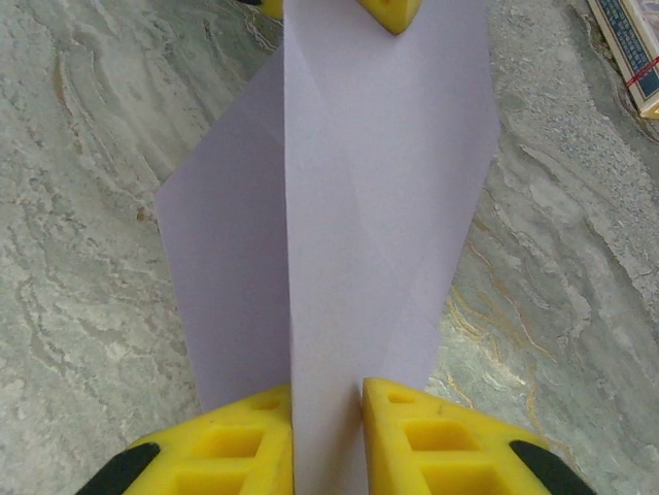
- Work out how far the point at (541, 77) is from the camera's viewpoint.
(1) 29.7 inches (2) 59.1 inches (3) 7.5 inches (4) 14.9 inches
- 3
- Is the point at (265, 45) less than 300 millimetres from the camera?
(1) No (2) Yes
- 2
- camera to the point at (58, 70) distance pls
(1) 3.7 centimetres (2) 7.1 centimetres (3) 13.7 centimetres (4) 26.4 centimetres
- 3
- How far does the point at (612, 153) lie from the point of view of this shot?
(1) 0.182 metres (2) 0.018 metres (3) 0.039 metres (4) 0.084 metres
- 1
